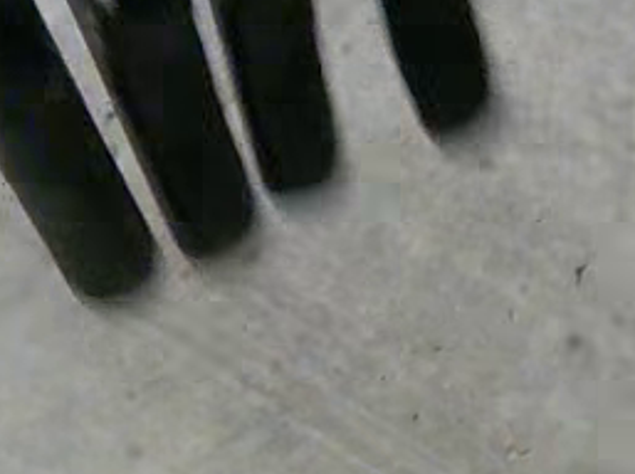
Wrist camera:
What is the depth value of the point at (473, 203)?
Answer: approximately 52 cm
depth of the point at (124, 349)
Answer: approximately 49 cm
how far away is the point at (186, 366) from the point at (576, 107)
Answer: approximately 26 cm
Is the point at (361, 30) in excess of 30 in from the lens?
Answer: nope
